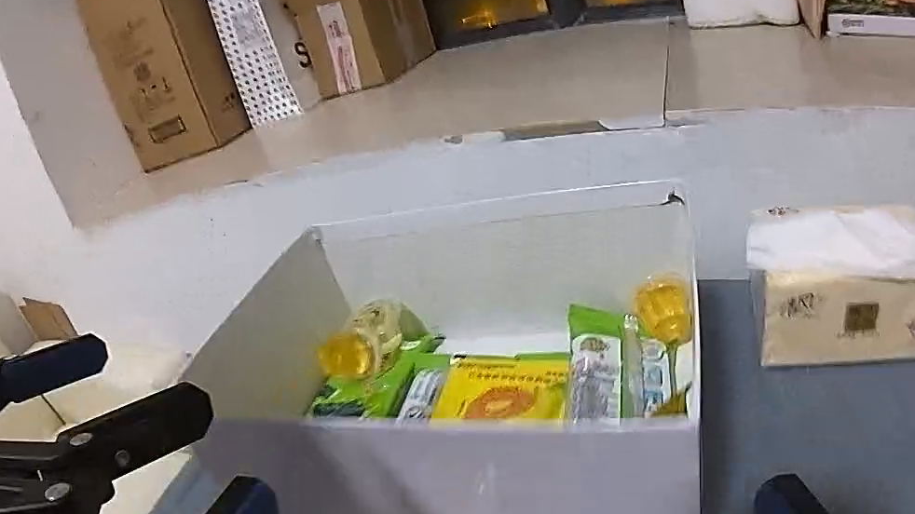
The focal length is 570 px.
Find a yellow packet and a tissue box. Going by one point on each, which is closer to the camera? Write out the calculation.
Yellow packet: pixel (486, 389), depth ≈ 36.6 cm
Tissue box: pixel (849, 284), depth ≈ 29.9 cm
Compare the depths: 29.9 < 36.6
Closer: tissue box
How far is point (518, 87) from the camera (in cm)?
59.8
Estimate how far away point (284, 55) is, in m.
0.766
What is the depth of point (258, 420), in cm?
25.1
